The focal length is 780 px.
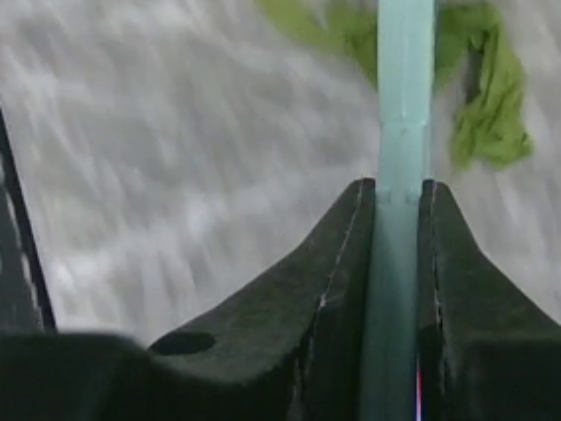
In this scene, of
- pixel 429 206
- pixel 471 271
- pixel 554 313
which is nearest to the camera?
pixel 471 271

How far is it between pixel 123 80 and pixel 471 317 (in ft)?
0.69

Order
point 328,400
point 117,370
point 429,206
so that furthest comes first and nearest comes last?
point 429,206, point 328,400, point 117,370

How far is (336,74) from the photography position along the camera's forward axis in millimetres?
265

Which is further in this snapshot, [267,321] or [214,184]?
[214,184]

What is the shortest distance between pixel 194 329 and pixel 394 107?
0.07 m

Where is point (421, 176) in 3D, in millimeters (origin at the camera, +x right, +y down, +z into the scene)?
(24, -6, 132)

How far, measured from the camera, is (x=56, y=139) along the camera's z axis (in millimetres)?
282

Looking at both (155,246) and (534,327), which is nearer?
(534,327)

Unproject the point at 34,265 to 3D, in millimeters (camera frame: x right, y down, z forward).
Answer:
(-85, 18, 299)

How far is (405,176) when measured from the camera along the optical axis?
13.1cm

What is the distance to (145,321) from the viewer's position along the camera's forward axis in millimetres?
303

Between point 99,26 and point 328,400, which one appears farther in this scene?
point 99,26

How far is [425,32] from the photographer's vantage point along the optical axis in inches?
5.21

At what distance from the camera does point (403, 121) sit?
0.440ft

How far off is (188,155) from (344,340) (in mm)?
203

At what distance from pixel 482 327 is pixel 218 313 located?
0.095 feet

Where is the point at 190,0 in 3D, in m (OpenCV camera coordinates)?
(-0.030, -0.070, 0.262)

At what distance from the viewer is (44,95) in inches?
10.92

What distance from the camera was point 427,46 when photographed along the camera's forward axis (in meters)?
0.13

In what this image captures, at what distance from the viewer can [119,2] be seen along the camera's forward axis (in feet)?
0.87

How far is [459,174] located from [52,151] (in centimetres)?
14.1

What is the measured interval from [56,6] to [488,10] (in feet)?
0.47
